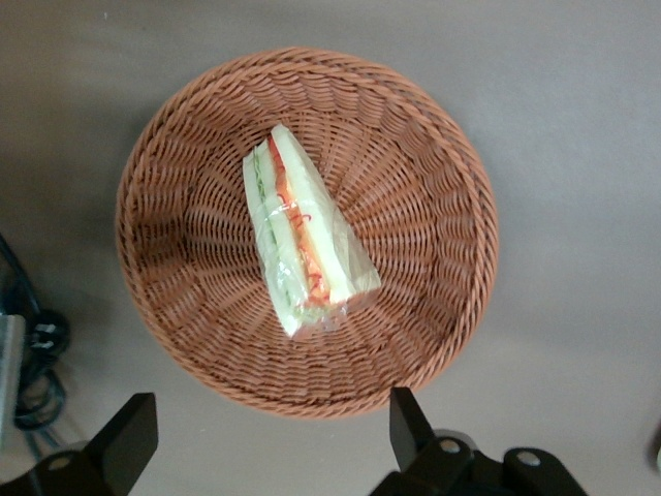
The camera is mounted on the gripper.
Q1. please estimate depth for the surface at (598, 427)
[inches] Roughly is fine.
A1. about 16 inches

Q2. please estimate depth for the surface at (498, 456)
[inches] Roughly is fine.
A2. about 16 inches

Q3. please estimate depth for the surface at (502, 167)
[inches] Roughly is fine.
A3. about 13 inches

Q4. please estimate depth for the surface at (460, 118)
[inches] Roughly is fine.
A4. about 13 inches

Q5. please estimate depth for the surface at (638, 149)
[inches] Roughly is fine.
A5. about 13 inches

